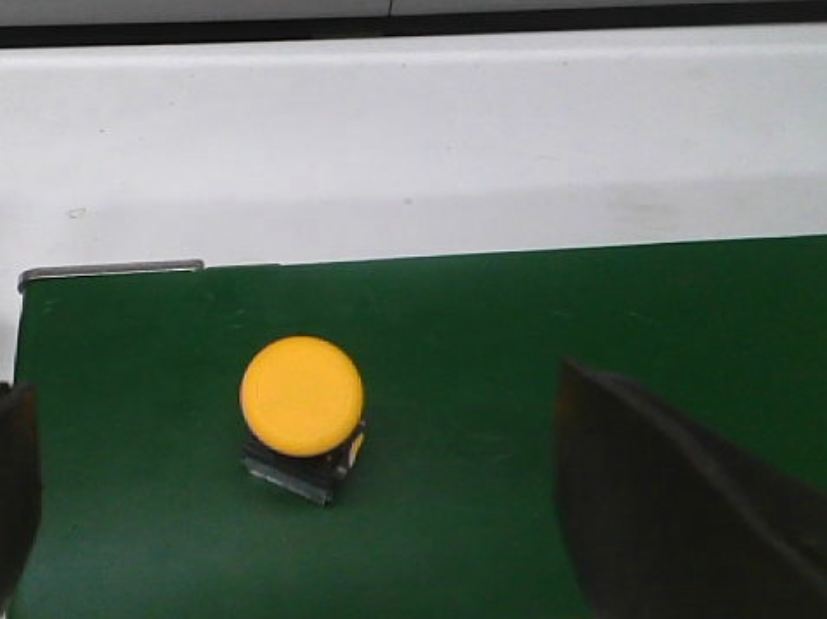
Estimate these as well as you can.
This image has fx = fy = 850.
- Give me the width of the yellow button at [300, 385], please. Round it.
- 0.04 m
- For this image, determine the depth of the green conveyor belt. Round it.
- 0.31 m
- What distance separates the yellow button at [300, 385] from the camera? Round it.
- 0.29 m
